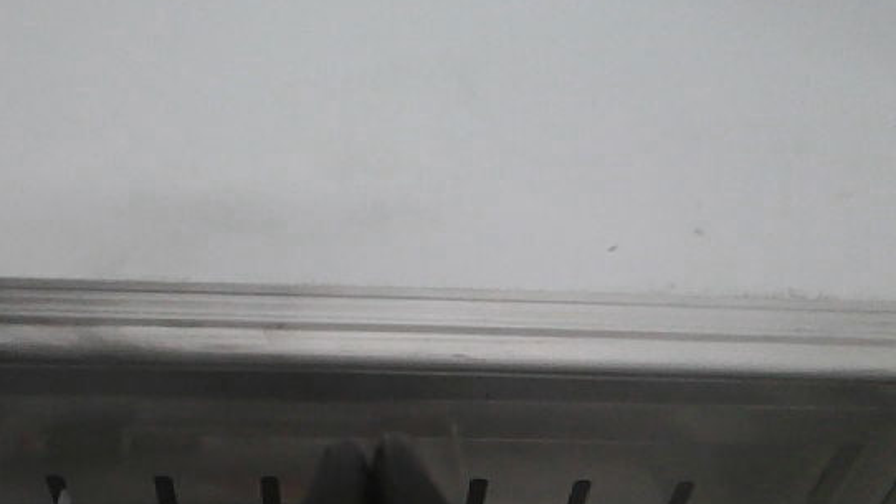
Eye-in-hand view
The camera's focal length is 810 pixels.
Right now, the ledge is 8.2 centimetres from the gripper tips.
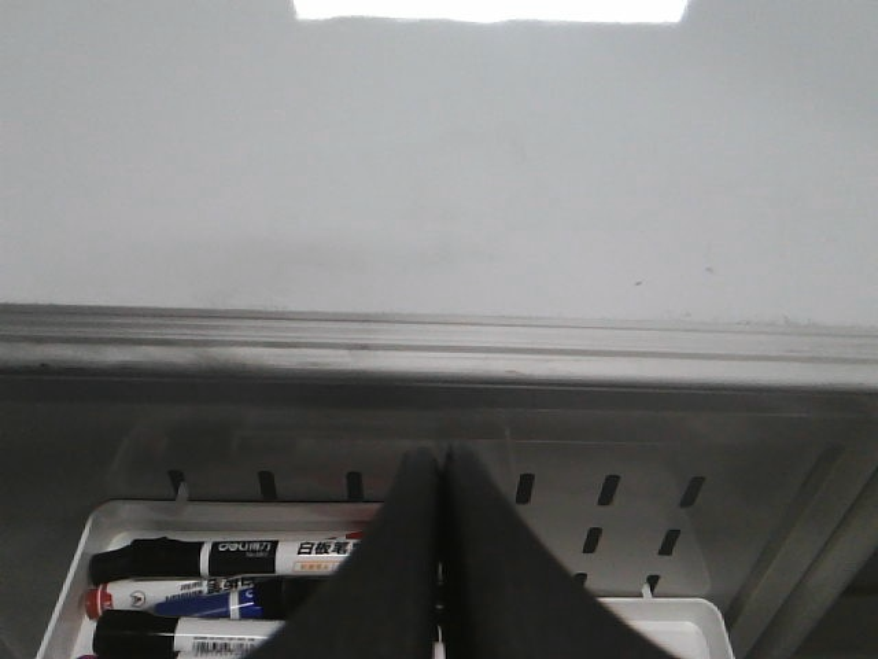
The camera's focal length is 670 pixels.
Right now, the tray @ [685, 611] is 30.9 centimetres from the gripper tips.
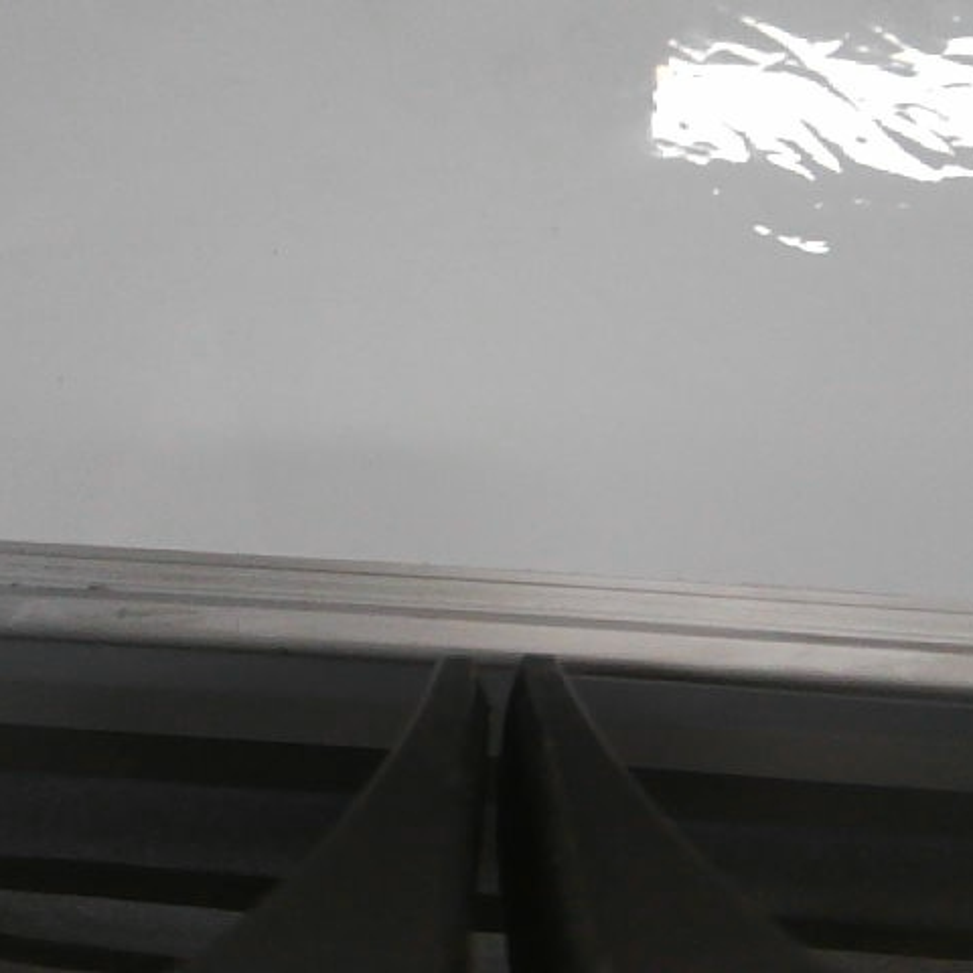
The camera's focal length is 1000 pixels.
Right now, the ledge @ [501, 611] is 9.7 centimetres from the gripper tips.
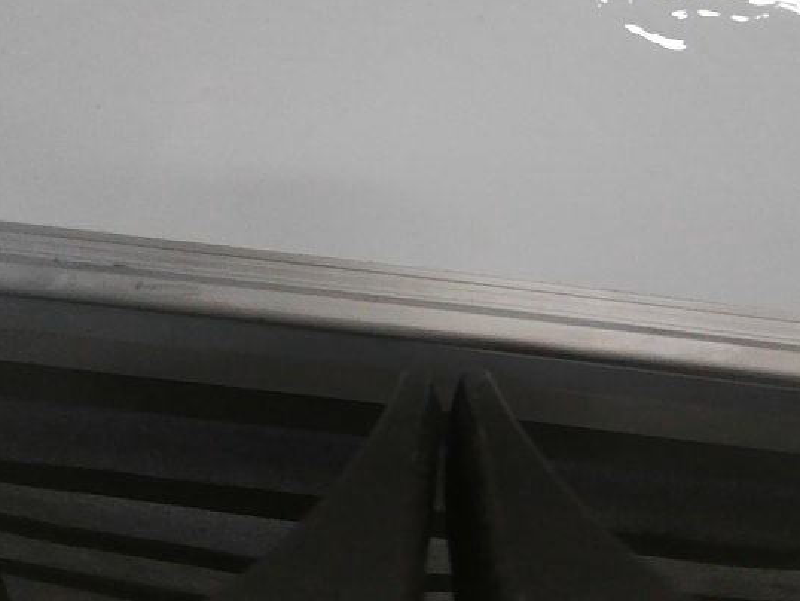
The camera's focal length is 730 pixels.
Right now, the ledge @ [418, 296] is 9.5 centimetres from the gripper tips.
